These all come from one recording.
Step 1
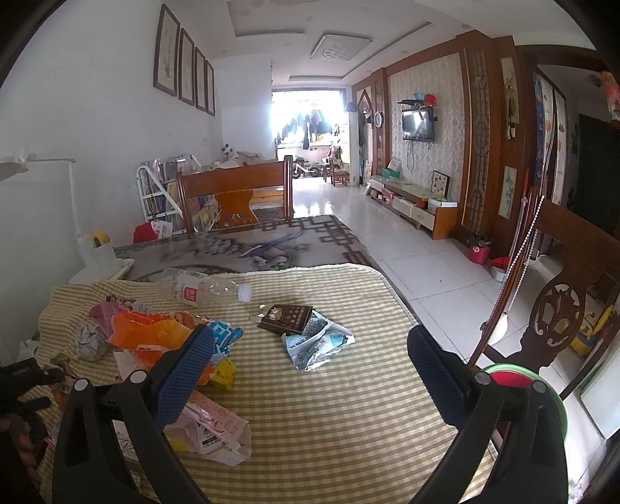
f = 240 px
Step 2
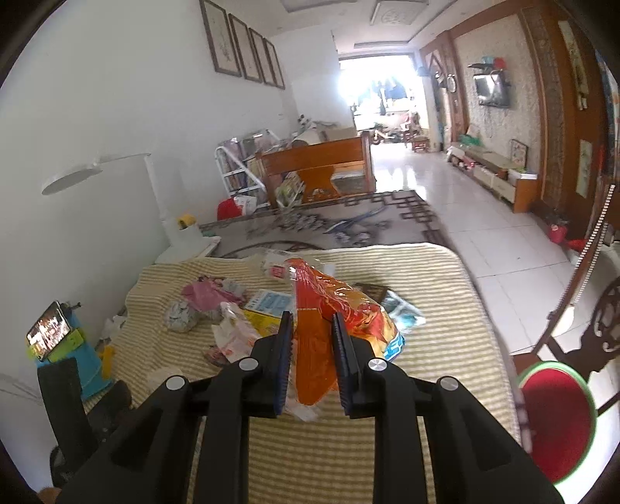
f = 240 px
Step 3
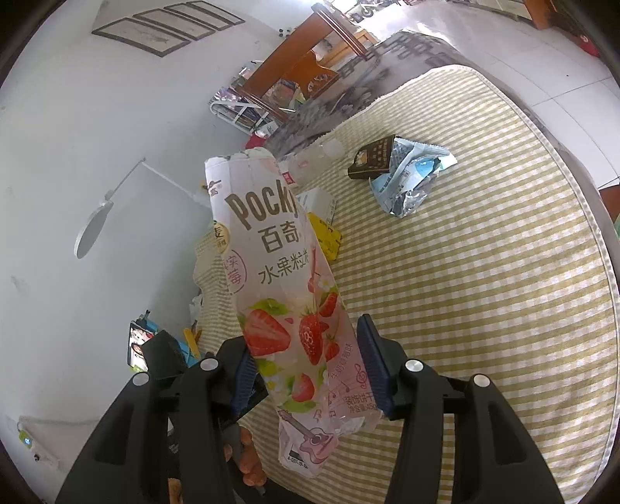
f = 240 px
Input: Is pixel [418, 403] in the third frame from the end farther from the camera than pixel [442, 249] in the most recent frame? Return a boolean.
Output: True
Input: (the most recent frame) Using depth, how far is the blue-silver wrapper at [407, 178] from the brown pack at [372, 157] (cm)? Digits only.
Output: 8.1
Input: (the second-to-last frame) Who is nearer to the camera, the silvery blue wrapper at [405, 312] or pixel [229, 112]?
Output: silvery blue wrapper at [405, 312]
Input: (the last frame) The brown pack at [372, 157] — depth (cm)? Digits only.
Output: 25.9
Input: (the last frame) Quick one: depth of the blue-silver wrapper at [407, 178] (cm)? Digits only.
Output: 19.6
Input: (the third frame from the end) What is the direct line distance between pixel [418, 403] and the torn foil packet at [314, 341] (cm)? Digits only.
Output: 14.7
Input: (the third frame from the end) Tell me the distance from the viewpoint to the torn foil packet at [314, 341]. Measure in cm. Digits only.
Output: 27.7
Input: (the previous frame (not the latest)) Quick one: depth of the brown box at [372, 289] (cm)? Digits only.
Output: 36.7
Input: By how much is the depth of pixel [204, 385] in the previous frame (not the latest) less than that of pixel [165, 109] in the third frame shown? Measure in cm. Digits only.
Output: 74.9
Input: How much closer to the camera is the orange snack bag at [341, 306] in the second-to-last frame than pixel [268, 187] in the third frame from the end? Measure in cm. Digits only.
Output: 64.4
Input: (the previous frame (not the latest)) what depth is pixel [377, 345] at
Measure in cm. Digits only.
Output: 12.8
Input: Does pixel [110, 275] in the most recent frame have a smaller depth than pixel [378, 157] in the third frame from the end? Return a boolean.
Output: True
